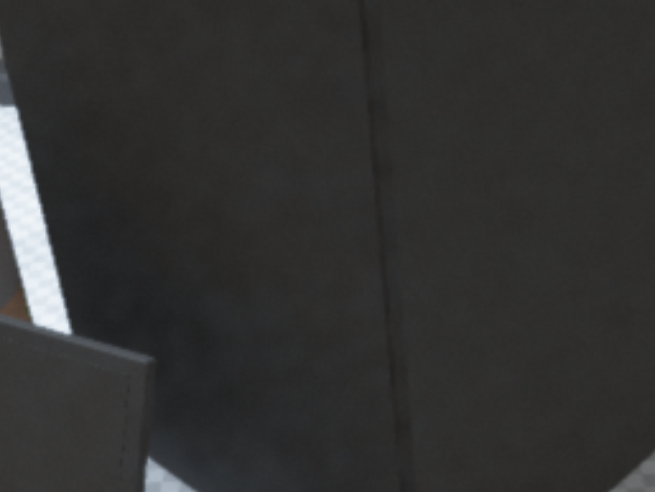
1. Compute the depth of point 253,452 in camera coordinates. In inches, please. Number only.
31.6
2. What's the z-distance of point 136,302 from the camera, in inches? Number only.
32.5
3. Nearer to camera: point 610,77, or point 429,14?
point 429,14
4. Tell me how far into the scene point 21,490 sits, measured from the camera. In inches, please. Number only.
28.1
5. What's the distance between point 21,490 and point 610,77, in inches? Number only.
14.0
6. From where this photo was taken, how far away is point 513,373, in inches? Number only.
28.5
